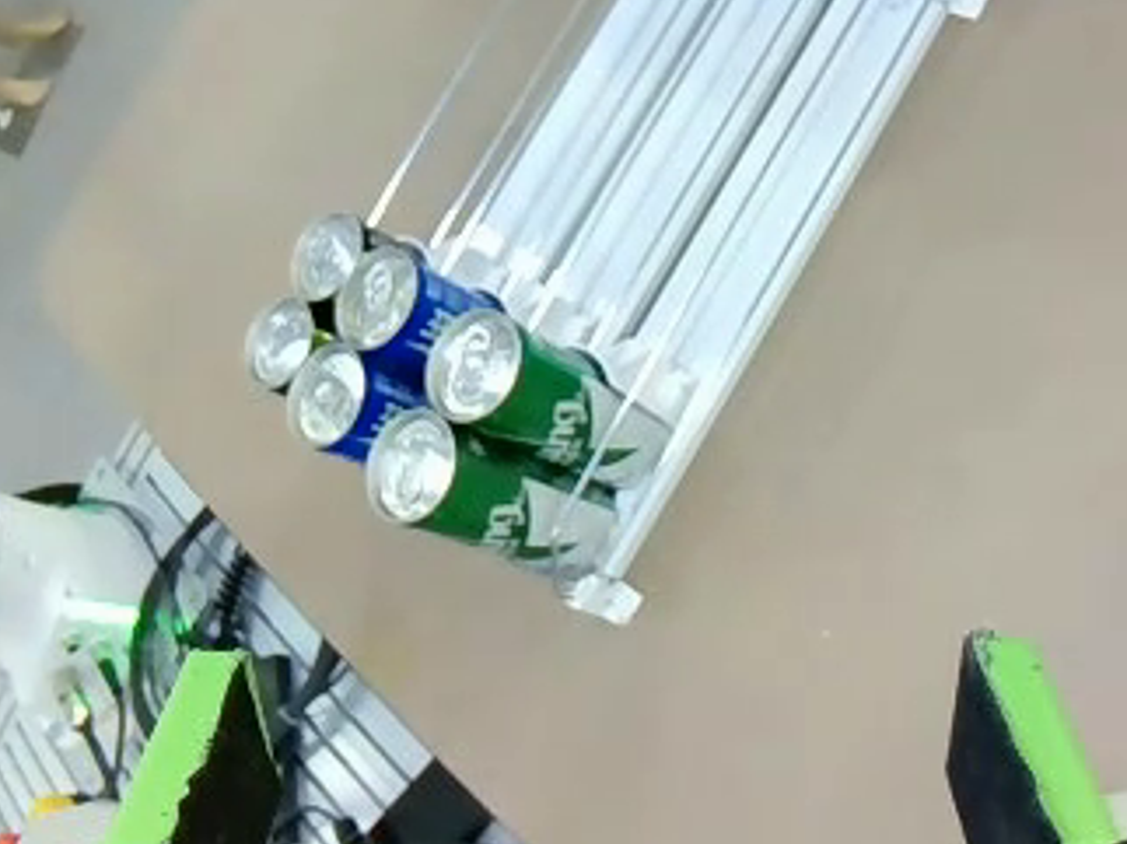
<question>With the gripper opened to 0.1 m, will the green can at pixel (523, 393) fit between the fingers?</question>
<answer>yes</answer>
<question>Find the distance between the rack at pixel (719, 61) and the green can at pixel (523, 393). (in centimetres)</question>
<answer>Just about 26 cm.</answer>
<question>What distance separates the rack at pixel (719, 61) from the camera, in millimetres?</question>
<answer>The depth is 722 mm.</answer>
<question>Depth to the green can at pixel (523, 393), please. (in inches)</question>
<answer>Roughly 22 in from the viewpoint.</answer>
